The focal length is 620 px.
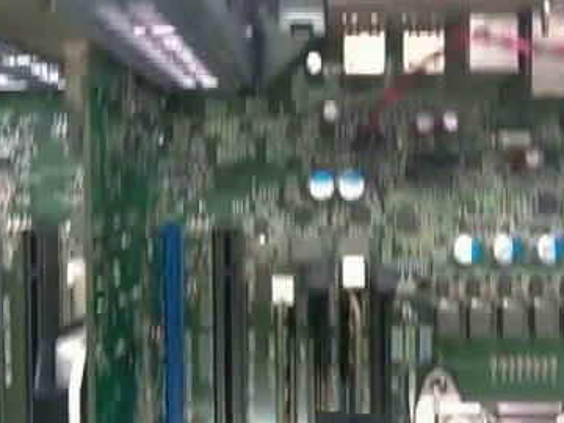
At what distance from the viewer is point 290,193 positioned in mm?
202

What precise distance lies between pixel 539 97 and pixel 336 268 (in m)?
0.080

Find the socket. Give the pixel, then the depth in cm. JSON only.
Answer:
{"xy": [528, 414], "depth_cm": 19.7}

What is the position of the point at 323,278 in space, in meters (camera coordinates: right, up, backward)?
(0.013, -0.020, -0.189)

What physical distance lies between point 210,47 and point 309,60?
56 millimetres

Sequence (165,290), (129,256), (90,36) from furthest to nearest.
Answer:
(165,290) → (129,256) → (90,36)

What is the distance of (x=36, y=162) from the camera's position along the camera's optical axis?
207 millimetres

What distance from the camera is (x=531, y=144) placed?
19.8 cm

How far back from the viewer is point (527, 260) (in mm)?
199

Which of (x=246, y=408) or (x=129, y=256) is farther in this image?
(x=246, y=408)

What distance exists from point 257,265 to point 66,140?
75 mm

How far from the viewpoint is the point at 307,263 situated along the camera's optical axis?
19.7cm

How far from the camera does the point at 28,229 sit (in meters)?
0.206

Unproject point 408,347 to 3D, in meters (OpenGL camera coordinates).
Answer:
(0.041, -0.044, -0.202)

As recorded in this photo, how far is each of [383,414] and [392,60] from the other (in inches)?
4.44

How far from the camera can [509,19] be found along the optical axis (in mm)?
171

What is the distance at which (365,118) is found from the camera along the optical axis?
0.200 metres

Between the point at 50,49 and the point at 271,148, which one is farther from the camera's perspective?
the point at 271,148
